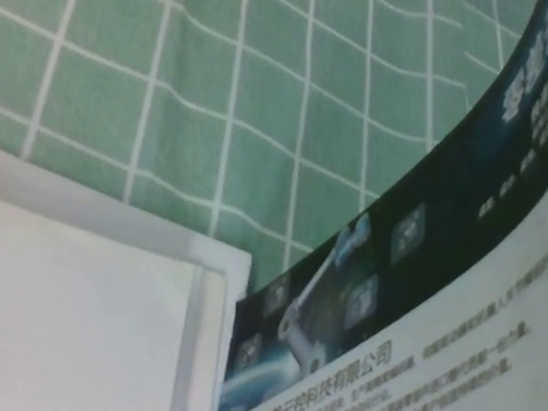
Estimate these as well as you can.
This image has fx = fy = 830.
- viewer distance to pixel (385,25): 510 millimetres.
- pixel (148,66) distance from lens: 391 millimetres.
- range to pixel (51,21): 373 millimetres.
